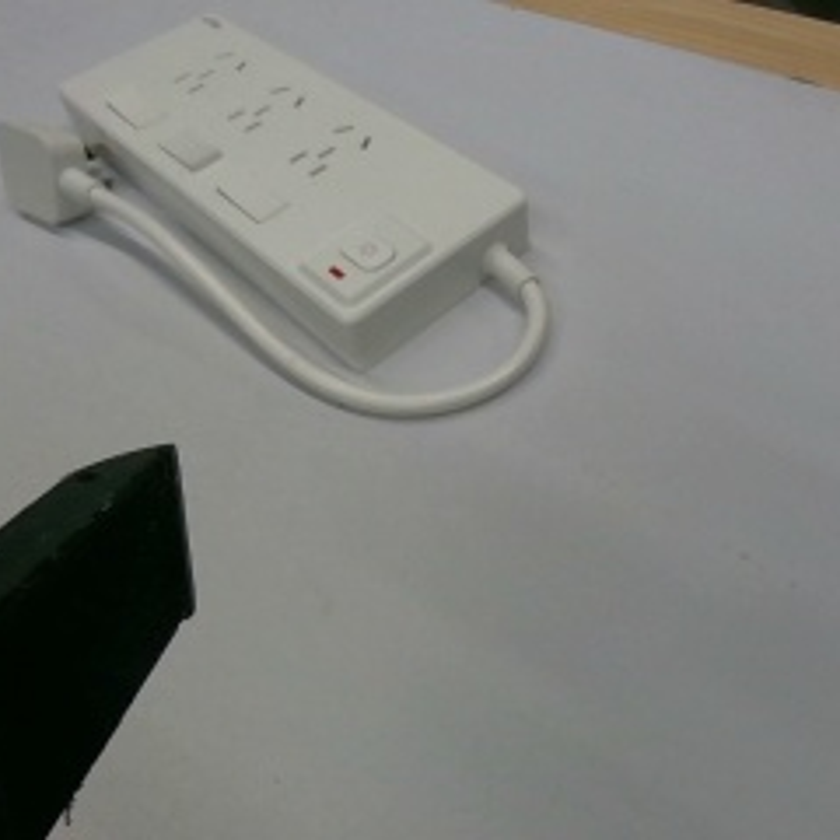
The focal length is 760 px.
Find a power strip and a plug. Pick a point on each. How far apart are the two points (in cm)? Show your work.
Power strip: at (341, 208), depth ~ 27.5 cm
Plug: at (43, 148), depth ~ 29.5 cm
Gap in the image plane ~ 12.3 cm
Depth gap = 29.5 - 27.5 = 2.0 cm
Total distance = sqrt(gap in the image plane**2 + depth gap**2) = sqrt(12.3**2 + 2.0**2) = 12.5 cm
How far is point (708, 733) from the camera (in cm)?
18.7
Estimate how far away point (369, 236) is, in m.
0.261
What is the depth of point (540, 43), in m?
0.377
